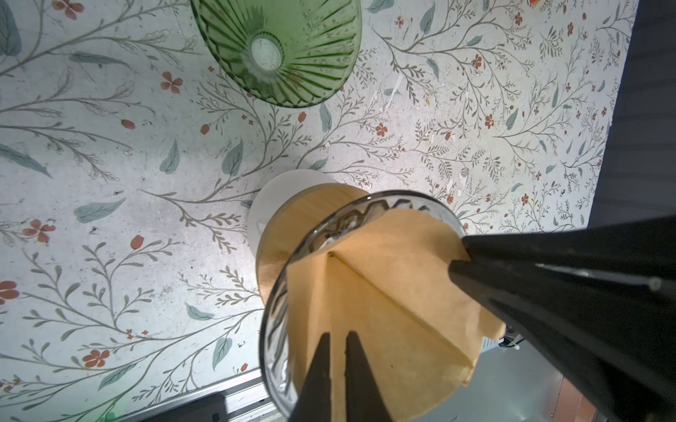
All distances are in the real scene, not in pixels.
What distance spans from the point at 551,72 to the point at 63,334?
0.643 m

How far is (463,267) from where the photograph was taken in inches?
3.74

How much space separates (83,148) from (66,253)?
0.241ft

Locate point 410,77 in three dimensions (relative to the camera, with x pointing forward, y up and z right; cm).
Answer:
(26.5, 14.0, 8.0)

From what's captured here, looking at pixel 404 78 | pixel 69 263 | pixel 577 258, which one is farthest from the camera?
pixel 404 78

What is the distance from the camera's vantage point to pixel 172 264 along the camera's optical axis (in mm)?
204

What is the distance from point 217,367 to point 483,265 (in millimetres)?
264

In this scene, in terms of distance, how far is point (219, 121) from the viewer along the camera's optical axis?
0.648 ft

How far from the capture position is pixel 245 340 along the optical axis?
245 mm

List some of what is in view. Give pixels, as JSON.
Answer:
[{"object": "brown paper coffee filter", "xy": [383, 292]}, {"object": "green ribbed glass cone", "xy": [278, 50]}, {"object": "clear glass dripper", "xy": [278, 310]}]

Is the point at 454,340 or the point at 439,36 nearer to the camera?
the point at 454,340

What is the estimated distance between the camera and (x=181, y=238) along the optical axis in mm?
203

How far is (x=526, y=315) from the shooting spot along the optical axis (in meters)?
0.089

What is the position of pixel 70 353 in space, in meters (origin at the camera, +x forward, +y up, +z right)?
(0.186, -0.104, -0.211)

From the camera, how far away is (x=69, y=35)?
15.3cm

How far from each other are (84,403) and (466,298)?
0.307 metres

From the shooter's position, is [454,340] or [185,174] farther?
[185,174]

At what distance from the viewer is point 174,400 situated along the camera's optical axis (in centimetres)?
22.7
